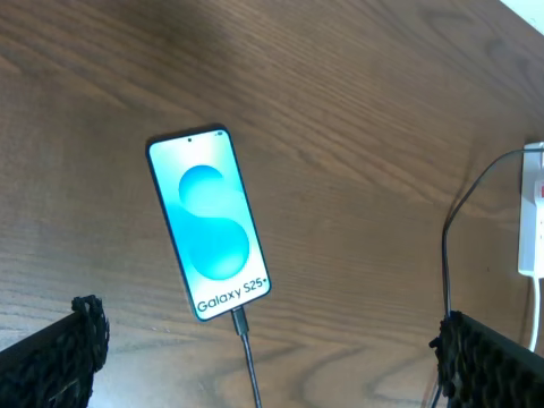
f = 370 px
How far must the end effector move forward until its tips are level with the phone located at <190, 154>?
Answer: The forward distance from the fingertips along the tool axis to the phone located at <190, 154> is 23 centimeters.
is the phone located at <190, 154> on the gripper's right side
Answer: Nope
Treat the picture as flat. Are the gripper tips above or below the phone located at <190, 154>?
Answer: In the picture, the gripper tips are below the phone located at <190, 154>.
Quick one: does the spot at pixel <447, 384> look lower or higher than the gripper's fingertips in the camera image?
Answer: In the camera image, the spot at pixel <447, 384> appears lower than the gripper's fingertips.
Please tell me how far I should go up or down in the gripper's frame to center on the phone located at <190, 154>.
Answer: The TCP, moving up or down in the end effector's frame to center on the phone located at <190, 154>, needs to go 3 centimeters down.
